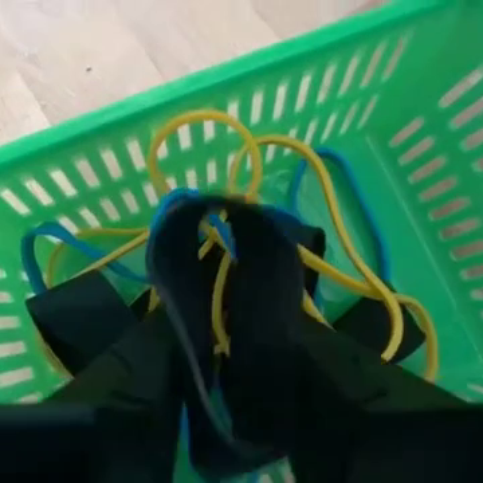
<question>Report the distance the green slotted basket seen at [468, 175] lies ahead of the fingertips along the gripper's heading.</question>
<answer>about 3 cm</answer>
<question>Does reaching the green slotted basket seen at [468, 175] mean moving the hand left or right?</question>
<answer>right</answer>
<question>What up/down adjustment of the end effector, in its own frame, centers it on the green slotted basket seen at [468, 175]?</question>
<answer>3 cm up</answer>
